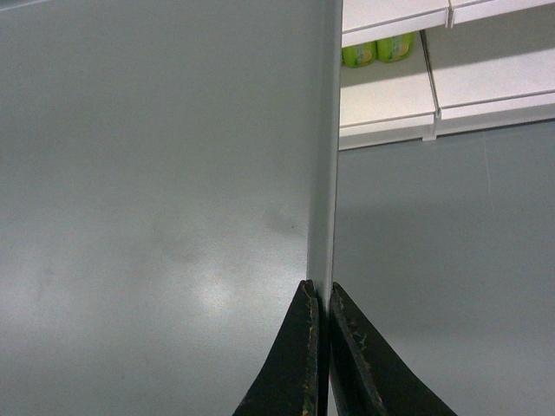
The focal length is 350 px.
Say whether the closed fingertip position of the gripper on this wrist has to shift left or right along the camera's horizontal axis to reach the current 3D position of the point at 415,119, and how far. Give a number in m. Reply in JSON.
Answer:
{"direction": "right", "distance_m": 0.340}

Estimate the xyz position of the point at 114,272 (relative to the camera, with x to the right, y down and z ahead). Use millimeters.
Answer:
(-62, 21, 126)

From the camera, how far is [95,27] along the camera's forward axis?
167mm

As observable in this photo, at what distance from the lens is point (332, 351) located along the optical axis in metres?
0.08

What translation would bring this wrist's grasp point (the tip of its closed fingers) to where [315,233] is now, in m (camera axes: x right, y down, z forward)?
(0.000, -0.017, 0.007)

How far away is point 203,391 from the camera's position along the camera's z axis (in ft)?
0.35

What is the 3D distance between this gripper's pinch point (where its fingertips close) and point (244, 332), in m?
0.03

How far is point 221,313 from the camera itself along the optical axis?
4.41 inches

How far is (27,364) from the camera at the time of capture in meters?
0.12

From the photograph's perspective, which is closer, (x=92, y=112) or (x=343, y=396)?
(x=343, y=396)

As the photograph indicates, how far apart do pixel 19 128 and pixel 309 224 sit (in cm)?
14.7

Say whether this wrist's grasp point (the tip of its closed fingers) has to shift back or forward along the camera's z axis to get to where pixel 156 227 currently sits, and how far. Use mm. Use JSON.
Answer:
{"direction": "forward", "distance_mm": 26}

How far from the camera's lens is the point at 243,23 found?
0.14m

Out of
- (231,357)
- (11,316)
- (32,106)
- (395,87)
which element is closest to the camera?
(231,357)

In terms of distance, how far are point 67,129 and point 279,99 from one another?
0.318ft

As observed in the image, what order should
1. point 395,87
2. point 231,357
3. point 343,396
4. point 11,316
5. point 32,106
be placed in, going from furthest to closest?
point 395,87
point 32,106
point 11,316
point 231,357
point 343,396

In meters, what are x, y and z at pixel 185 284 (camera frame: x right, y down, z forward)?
(-0.034, 0.024, 0.118)

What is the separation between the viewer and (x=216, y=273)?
11.6cm

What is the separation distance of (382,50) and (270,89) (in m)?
0.93

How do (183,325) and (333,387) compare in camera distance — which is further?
(183,325)

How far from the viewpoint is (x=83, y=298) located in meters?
0.13

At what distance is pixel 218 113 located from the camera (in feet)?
0.44

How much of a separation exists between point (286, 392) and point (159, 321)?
6.9 cm

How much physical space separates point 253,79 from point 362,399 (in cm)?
11.5

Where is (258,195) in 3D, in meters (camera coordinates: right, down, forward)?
(-0.009, -0.006, 0.120)

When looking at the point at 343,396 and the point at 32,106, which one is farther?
the point at 32,106

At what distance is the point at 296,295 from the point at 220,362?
4.0cm
